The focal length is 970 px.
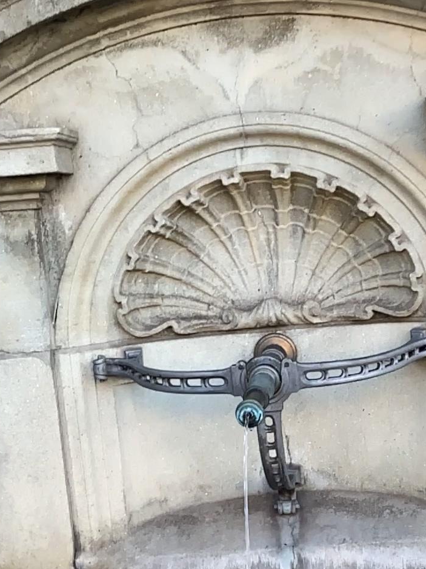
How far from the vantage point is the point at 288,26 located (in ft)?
6.37

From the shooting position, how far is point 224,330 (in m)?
2.13

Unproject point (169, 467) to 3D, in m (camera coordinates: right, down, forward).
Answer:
(-0.09, 0.40, 2.14)

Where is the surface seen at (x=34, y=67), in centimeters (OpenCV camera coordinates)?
(-35, -43, 198)

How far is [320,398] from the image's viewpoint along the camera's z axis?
83.2 inches

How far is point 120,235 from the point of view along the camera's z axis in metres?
2.05

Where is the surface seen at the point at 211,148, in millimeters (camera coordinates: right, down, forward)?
(-3, -276, 1999)

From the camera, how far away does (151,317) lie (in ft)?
6.95

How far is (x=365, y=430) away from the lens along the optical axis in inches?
82.2

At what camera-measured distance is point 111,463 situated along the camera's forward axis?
6.91 ft

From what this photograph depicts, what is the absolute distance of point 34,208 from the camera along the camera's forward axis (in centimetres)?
203

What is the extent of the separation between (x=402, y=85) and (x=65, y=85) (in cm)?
68

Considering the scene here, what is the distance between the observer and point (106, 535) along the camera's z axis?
2114 millimetres

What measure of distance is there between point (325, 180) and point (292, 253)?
0.19m
